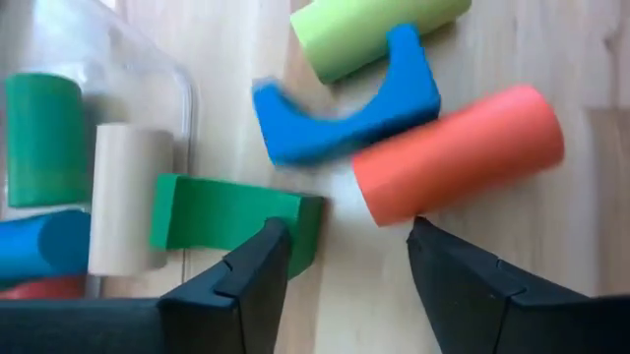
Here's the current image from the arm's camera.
If the picture stays fixed, which way must the frame move to put the orange-red cylinder at x=460, y=154 in the centre, left or right?
a. left
b. right
b

Which has less clearance from the photo's bottom edge, the orange-red cylinder at x=460, y=154 or the lime cylinder at x=369, y=32?
a. the lime cylinder
b. the orange-red cylinder
b

Suppose the robot wants the orange-red cylinder at x=460, y=154 to leave its view as fast as possible. Should it rotate the camera right or left?
a. right
b. left
b

Looking at this photo, which side of the green block at x=231, y=216 holds the blue arch block at x=369, y=124, left or right?
a. right
b. left
a

